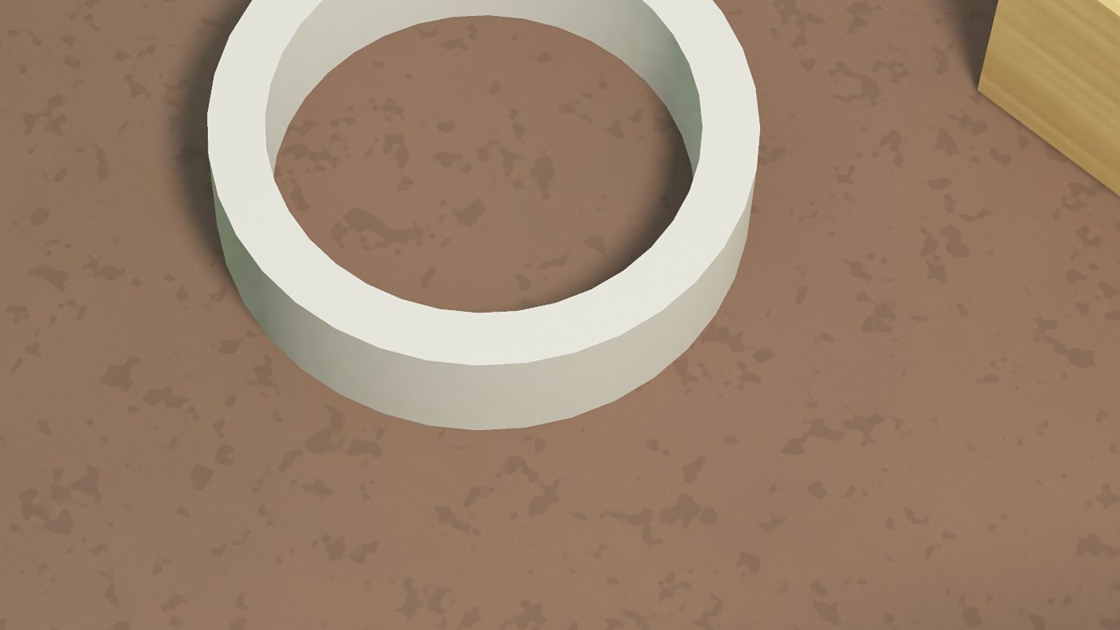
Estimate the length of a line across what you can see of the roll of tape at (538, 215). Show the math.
True size ≈ 9.2 cm
Edge pixels: (216, 215), (750, 215)
Size in pixels = 750 − 216 = 534 px
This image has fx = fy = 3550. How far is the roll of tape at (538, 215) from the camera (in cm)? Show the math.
Depth = focal length × true size ÷ size in pixels = 3550 × 9.2 ÷ 534 = 61.2 cm
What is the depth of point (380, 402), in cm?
61.2
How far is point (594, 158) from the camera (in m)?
0.642
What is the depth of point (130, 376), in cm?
61.8
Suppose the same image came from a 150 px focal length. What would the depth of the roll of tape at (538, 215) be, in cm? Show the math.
Depth = focal length × true size ÷ size in pixels = 150 × 9.2 ÷ 534 = 2.6 cm
